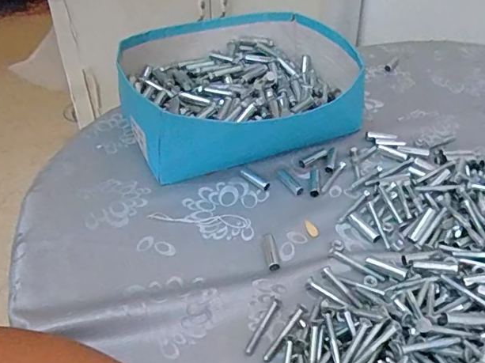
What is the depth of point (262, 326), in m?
0.390
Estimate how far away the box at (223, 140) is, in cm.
60.7
